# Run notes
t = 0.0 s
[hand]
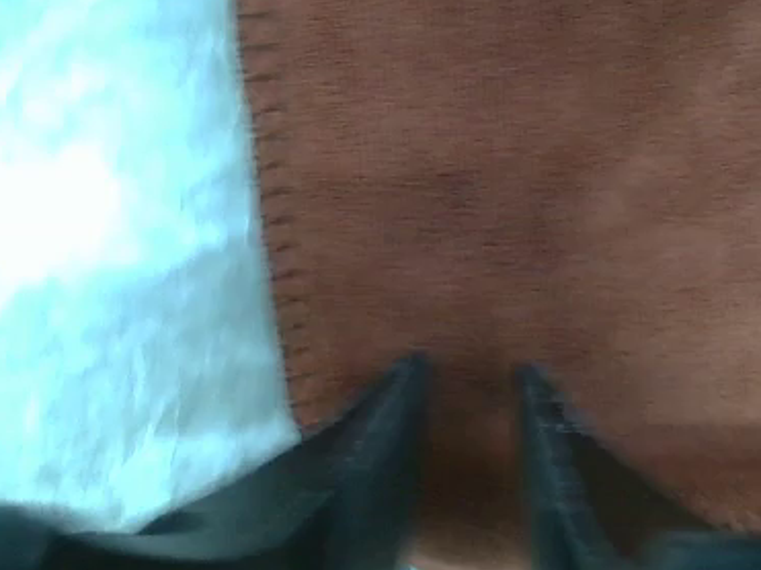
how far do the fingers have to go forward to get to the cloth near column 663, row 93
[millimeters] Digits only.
36
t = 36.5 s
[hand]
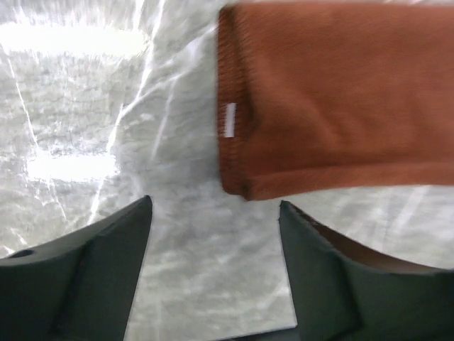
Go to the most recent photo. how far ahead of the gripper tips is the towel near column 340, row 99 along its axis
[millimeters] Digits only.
100
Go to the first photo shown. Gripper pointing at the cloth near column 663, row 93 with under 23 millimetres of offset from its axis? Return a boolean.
False
